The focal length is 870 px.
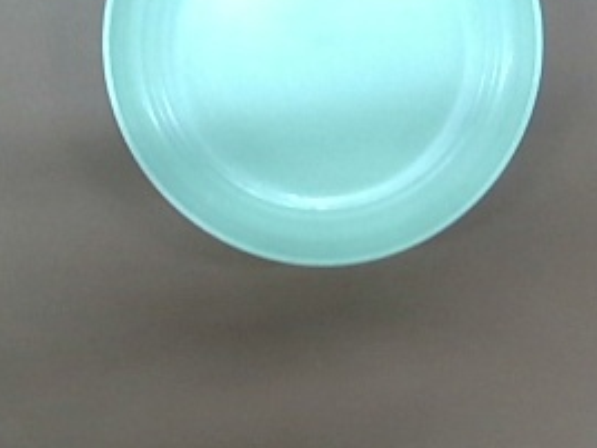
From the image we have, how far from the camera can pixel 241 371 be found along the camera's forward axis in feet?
1.49

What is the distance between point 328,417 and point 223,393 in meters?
0.06

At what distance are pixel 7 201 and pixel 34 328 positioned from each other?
67 millimetres

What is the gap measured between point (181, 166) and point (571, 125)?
0.632 ft

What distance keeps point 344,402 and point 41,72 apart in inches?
8.92

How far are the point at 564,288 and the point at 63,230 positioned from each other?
0.845 ft

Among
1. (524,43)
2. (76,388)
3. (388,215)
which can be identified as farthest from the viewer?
(76,388)

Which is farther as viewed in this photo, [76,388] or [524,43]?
[76,388]

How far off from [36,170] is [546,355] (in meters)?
0.28

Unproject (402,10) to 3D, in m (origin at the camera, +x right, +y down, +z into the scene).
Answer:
(0.049, -0.100, 0.404)

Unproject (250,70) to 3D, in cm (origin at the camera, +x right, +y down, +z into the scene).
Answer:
(-2.2, -7.3, 40.9)

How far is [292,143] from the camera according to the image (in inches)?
16.44

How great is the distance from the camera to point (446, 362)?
455mm

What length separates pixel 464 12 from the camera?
403 millimetres

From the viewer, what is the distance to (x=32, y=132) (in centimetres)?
41.8

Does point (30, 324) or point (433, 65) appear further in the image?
point (30, 324)

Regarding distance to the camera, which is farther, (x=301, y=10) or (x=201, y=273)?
(x=201, y=273)

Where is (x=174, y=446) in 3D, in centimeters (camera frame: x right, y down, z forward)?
(-6.6, 11.9, 46.3)

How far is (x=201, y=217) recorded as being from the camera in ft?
1.33

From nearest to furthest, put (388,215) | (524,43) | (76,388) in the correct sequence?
(524,43)
(388,215)
(76,388)

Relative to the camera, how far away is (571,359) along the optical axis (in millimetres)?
457

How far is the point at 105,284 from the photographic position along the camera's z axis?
1.439ft

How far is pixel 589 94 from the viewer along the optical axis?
42.2 cm
